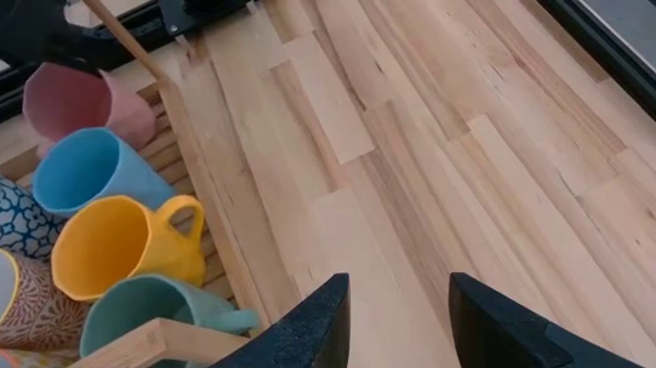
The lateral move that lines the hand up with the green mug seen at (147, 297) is 186 mm left.
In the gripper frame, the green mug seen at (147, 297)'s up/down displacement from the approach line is 111 mm down.
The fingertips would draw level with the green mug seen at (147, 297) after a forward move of 175 mm.
